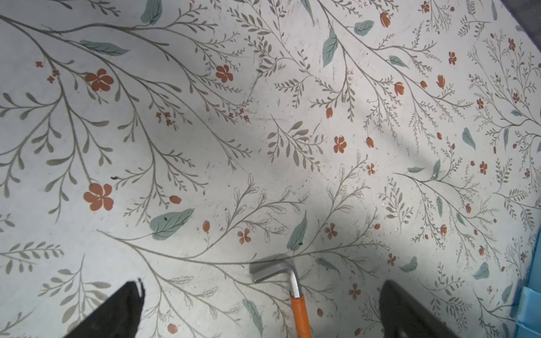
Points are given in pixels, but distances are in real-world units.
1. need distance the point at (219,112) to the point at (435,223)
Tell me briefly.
Around 0.277m.
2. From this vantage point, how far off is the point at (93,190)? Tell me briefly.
About 0.162m from the camera.
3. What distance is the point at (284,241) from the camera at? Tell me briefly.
Around 0.221m.
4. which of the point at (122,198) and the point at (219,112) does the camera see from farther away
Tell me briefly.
The point at (219,112) is the more distant one.
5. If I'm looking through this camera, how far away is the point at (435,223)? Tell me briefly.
It's 0.301m away.
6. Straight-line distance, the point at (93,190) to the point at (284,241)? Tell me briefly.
Best guess: 0.152m.
